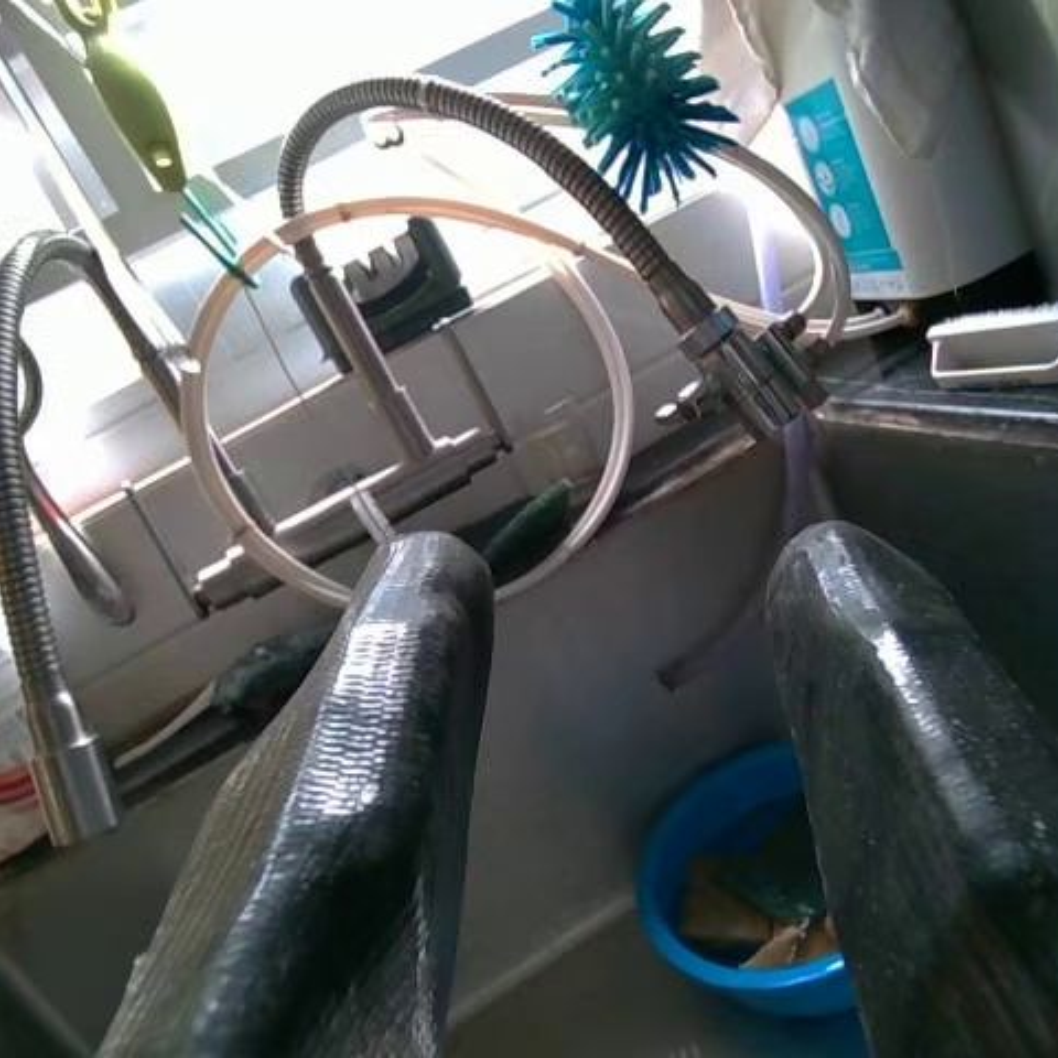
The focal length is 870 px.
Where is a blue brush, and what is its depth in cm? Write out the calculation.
Location: (633, 93)
Edge pixels: (575, 123), (690, 53)
Size in the image = √((690 - 575)² + (123 - 53)²) = 135 px
Real size ≈ 5.1 cm
Depth = focal length × real size / size in the image = 870 × 5.1 / 135 = 32.9 cm
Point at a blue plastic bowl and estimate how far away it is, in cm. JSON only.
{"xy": [710, 816], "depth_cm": 51.3}
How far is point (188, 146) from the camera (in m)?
0.411
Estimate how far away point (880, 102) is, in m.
0.388
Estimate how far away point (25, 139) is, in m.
0.450
